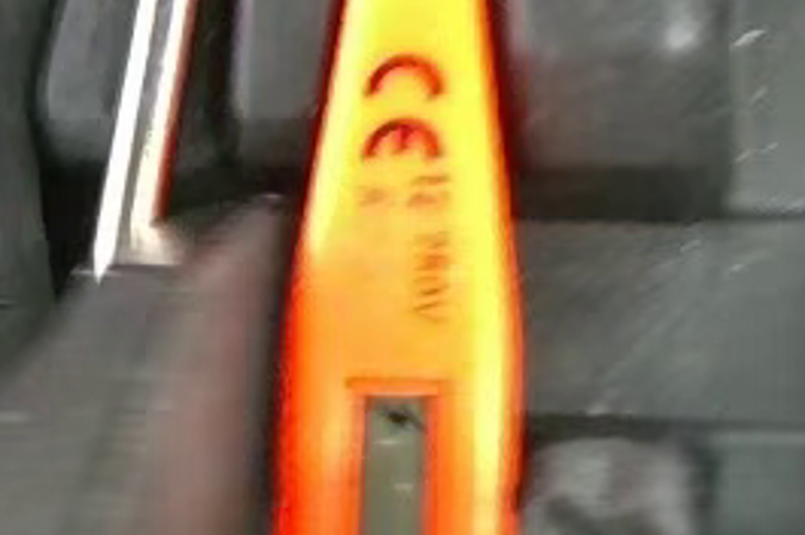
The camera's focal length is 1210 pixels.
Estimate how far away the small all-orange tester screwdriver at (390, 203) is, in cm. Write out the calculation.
Physical span ~ 1.5 cm
Opposite edges: (306, 199), (512, 210)
Span in the image = sqrt((512 - 306)**2 + (210 - 199)**2) = 206 px
Depth = focal length * physical span / span in the image = 1210 * 1.5 / 206 = 8.8 cm
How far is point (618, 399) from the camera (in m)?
0.094
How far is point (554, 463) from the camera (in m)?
0.087
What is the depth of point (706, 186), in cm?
9.6
